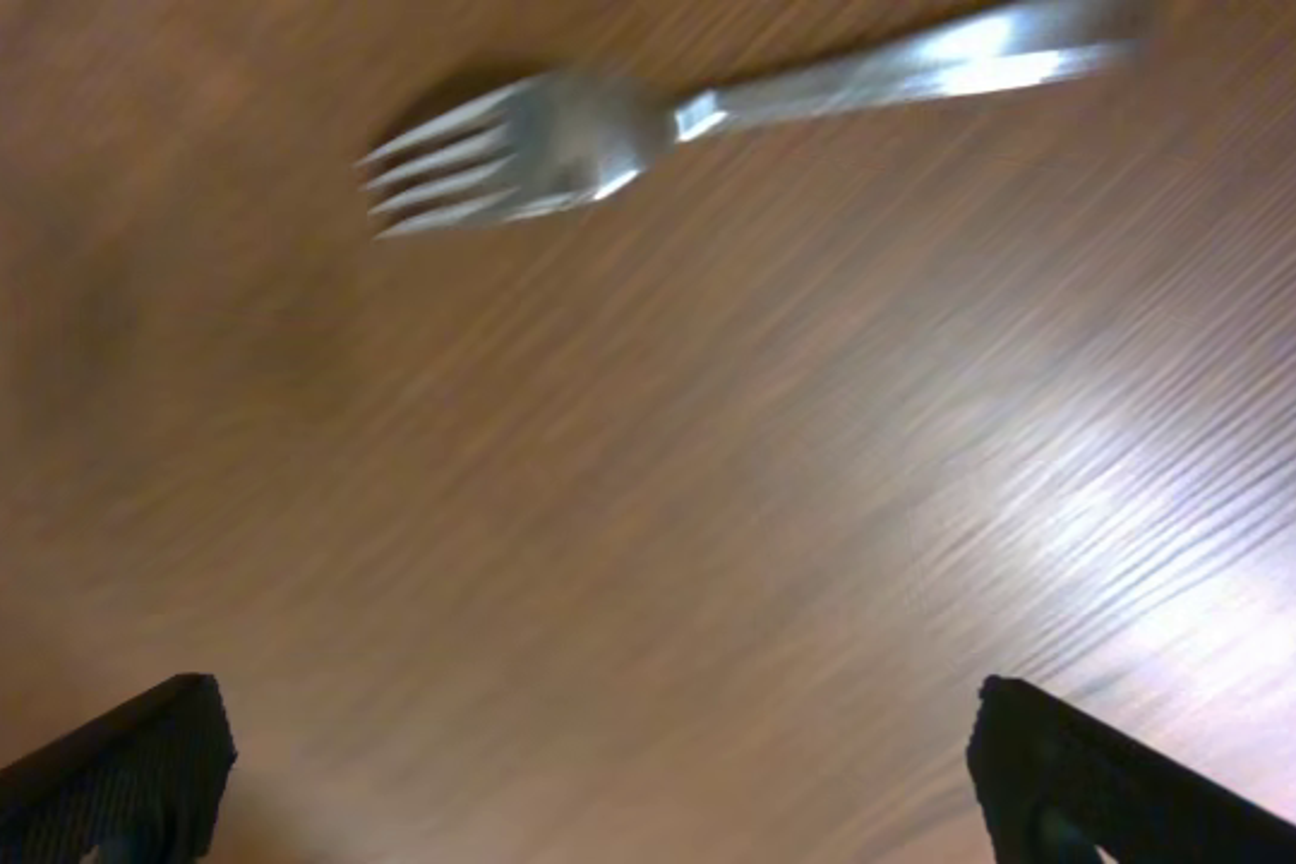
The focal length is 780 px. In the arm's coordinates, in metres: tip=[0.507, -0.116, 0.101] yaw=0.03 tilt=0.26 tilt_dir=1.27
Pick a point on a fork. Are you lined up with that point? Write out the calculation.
Fork: at (541, 145)
Spot straight below the gripper: (557, 491)
Error right in the picture ≈ -0.004 m
Error up in the picture ≈ 0.082 m
Picture right, in the arm's axes = (cos(yaw), sin(yaw)) = (cos(0.03), sin(0.03)) = (1.000, 0.030)
Picture up, in the arm's axes = (-sin(yaw), cos(yaw)) = (-0.030, 1.000)
Move = error right * picture right + error up * picture up = -0.004 * (1.000, 0.030) + 0.082 * (-0.030, 1.000) = (-0.006, 0.082) m
New position = tip + move = (0.507, -0.116) + (-0.006, 0.082) = (0.501, -0.034) m
Length of the move = sqrt((-0.006)^2 + 0.082^2) = 0.082 m
Lined up (within 0.02 m)? 0.082 >= 0.02, so no
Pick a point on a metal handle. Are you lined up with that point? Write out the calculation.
Metal handle: at (1033, 44)
Spot straight below the gripper: (557, 491)
Error right in the picture ≈ 0.112 m
Error up in the picture ≈ 0.108 m
Picture right, in the arm's axes = (cos(yaw), sin(yaw)) = (cos(0.03), sin(0.03)) = (1.000, 0.030)
Picture up, in the arm's axes = (-sin(yaw), cos(yaw)) = (-0.030, 1.000)
Move = error right * picture right + error up * picture up = 0.112 * (1.000, 0.030) + 0.108 * (-0.030, 1.000) = (0.109, 0.111) m
New position = tip + move = (0.507, -0.116) + (0.109, 0.111) = (0.616, -0.005) m
Length of the move = sqrt(0.109^2 + 0.111^2) = 0.156 m
Lined up (within 0.02 m)? 0.156 >= 0.02, so no
